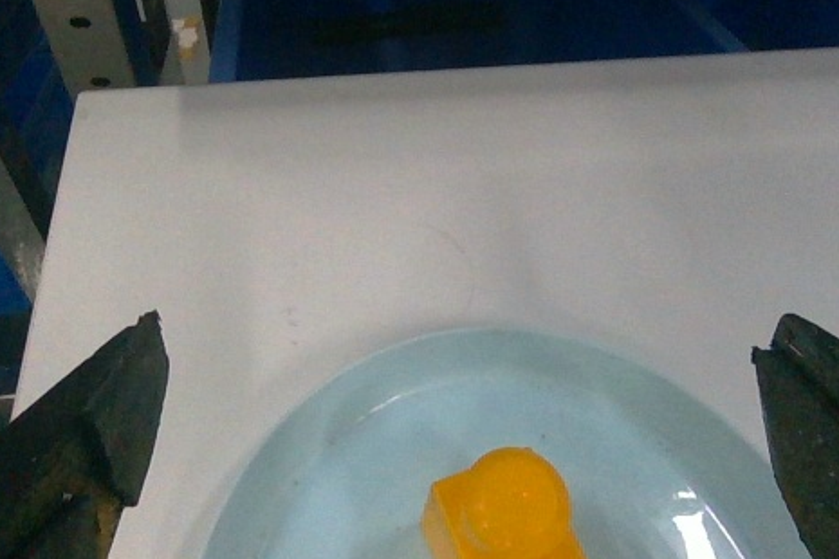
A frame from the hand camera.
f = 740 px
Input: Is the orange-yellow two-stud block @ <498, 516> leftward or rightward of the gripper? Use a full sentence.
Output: To bring the tool in line with the orange-yellow two-stud block @ <498, 516>, nudge it right.
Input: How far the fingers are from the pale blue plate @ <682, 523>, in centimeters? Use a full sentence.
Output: Right now, the pale blue plate @ <682, 523> is 16.3 centimeters from the gripper tips.
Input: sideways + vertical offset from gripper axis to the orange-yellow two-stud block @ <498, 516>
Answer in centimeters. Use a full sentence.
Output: The alignment correction needed for the orange-yellow two-stud block @ <498, 516> in the tool frame is 1.5 centimeters to the right and 7.9 centimeters down.
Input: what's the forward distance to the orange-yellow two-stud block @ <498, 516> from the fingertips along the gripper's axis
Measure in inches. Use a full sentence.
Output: Projected onto the approach axis, the distance from the fingertips to the orange-yellow two-stud block @ <498, 516> comes to 1.3 inches.
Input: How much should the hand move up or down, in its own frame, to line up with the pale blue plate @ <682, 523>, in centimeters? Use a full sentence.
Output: The TCP, moving up or down in the gripper's frame to center on the pale blue plate @ <682, 523>, needs to go 12.8 centimeters down.
